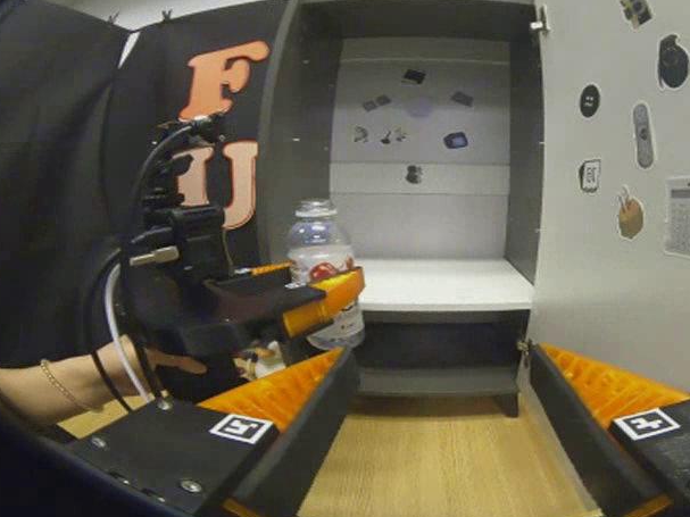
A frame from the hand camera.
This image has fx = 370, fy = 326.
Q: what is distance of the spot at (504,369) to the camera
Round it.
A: 62 cm from the camera.
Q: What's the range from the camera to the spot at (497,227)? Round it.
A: I'd estimate 81 cm.
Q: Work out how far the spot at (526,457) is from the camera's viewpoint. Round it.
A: 44 cm from the camera.
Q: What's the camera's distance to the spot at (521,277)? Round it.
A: Maybe 61 cm.
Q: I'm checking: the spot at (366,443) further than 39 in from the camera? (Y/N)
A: N
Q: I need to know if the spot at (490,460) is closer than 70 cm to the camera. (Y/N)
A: Y
